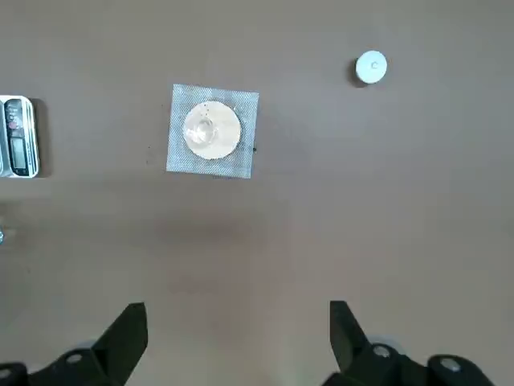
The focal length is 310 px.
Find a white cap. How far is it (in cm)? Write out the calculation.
Location: (372, 63)
Edge pixels: (371, 51), (371, 83)
Size in pixels = 83 − 51 = 32 px
True size ≈ 5.1 cm
Distance = focal length × true size / size in pixels = 310 × 5.1 / 32 = 49.4 cm
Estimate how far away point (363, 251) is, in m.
0.612
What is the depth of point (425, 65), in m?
0.551
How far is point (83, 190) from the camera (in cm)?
60.4
